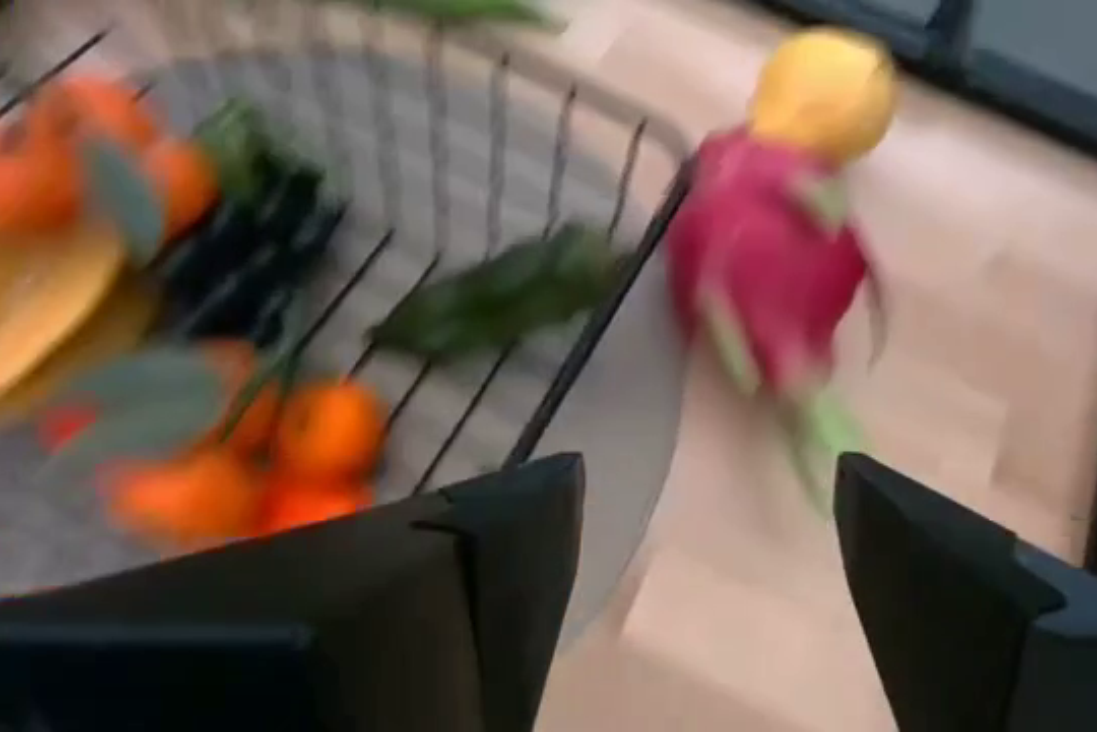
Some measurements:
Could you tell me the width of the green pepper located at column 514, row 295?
0.035 m
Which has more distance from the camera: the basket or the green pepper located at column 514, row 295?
the basket
